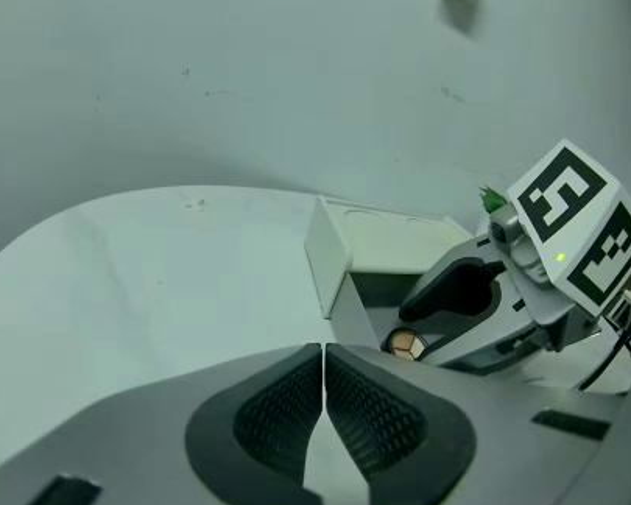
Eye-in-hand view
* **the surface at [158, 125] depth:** 42.6 centimeters
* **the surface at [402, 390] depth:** 7.0 centimeters
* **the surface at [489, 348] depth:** 13.3 centimeters
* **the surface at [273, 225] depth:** 38.1 centimeters
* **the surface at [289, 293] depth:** 27.0 centimeters
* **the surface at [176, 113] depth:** 41.5 centimeters
